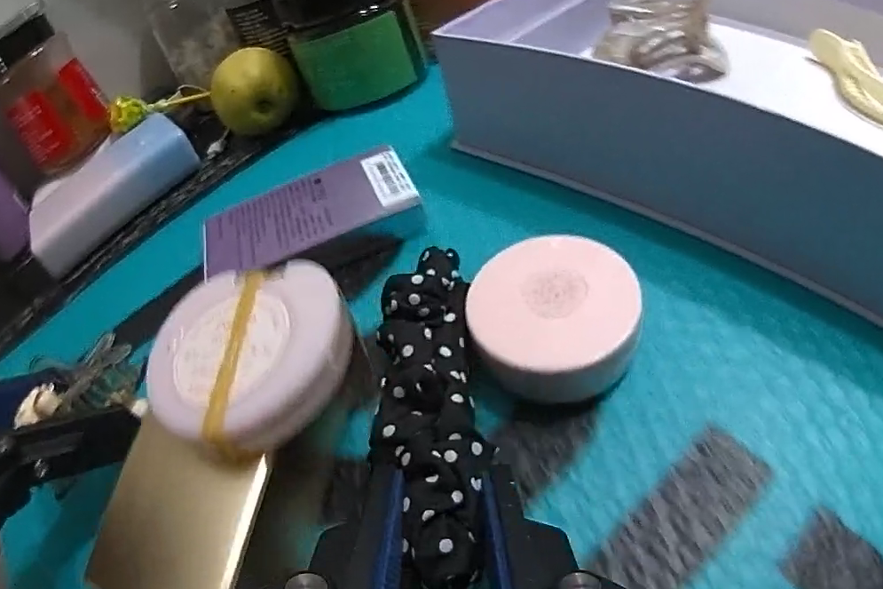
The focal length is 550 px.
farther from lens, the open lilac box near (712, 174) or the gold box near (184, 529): The open lilac box.
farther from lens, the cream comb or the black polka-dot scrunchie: The cream comb.
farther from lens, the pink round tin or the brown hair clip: The brown hair clip.
